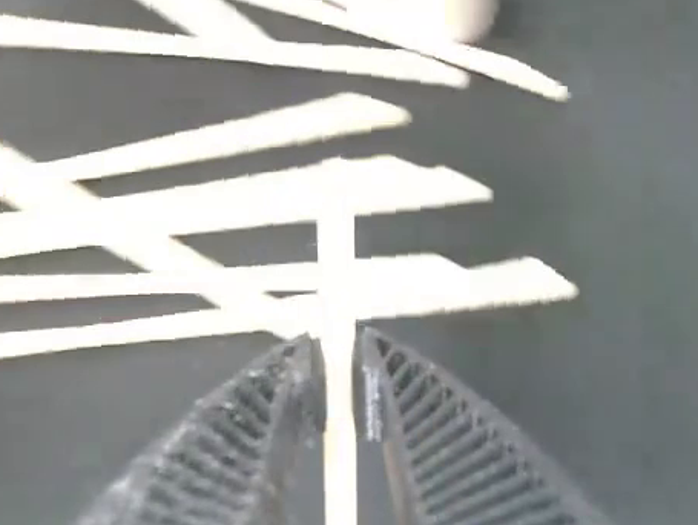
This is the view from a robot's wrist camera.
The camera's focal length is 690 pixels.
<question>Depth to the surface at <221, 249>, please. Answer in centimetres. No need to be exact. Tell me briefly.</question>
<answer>Roughly 21 cm.</answer>
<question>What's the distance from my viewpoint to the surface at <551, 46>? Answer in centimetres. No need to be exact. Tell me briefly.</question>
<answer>About 24 cm from the camera.</answer>
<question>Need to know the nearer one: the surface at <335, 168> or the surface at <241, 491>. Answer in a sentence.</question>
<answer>Pretty sure it's the surface at <241, 491>.</answer>
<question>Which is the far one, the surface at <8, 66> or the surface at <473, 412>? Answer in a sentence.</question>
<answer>The more distant is the surface at <8, 66>.</answer>
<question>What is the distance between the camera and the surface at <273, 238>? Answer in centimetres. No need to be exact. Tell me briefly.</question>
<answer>Close to 21 cm.</answer>
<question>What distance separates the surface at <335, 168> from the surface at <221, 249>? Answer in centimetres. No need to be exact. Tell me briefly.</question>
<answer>approx 4 cm</answer>
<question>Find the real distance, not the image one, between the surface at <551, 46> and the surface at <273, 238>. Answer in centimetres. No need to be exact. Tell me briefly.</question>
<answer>approx 12 cm</answer>
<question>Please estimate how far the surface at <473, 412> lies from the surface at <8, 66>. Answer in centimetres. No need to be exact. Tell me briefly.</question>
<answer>Approximately 17 cm.</answer>
